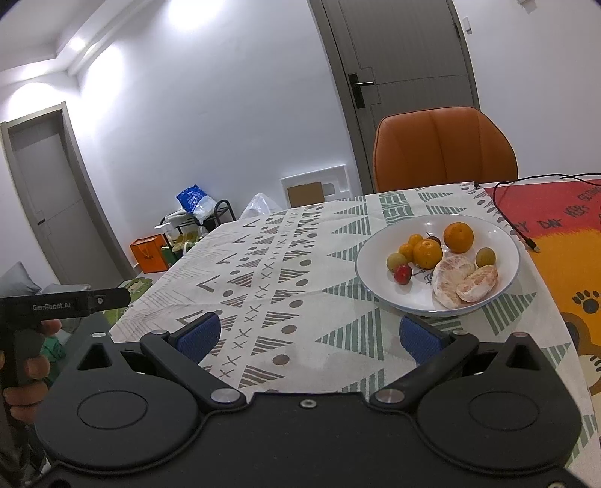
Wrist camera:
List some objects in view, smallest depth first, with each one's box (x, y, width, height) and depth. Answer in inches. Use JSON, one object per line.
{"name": "peeled pomelo segment", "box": [456, 265, 42, 38], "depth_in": 9.8}
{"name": "peeled pomelo segment", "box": [432, 255, 44, 54], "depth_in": 11.7}
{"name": "white plate", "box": [356, 215, 164, 101], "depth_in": 11.9}
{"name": "red cherry tomato", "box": [394, 265, 18, 20], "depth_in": 12.7}
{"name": "orange tangerine", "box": [413, 239, 30, 31], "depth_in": 12.9}
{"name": "orange tangerine", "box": [443, 222, 31, 31], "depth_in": 13.1}
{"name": "brown leather chair", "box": [373, 107, 145, 85], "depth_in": 30.6}
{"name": "gray door", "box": [316, 0, 161, 176], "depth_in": 53.2}
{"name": "white plastic bag", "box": [240, 193, 42, 26], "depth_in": 72.0}
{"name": "blue plastic package", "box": [177, 185, 30, 29], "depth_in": 76.6}
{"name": "white plastic bag", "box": [192, 195, 25, 28], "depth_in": 78.0}
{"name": "orange box", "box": [130, 235, 39, 38], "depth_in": 93.8}

